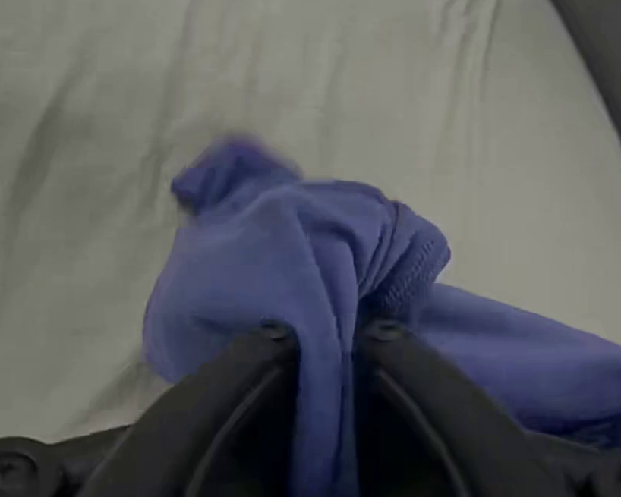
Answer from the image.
**please estimate depth for the point at (156, 281)
A: 46 centimeters
B: 69 centimeters
C: 31 centimeters
D: 103 centimeters**
C

**Estimate the true distance between the point at (589, 56) and the point at (507, 248).
A: 80 centimeters
B: 38 centimeters
C: 167 centimeters**
A

**Does the point at (620, 20) or the point at (26, 15) sit farther from the camera?
A: the point at (620, 20)
B: the point at (26, 15)**
A

**what's the real distance the point at (26, 15) to the point at (64, 159)
A: 4 centimeters
B: 15 centimeters
C: 8 centimeters**
B

**Assess if the point at (64, 159) is at a larger distance from the camera than the point at (589, 56).
A: No
B: Yes**
A

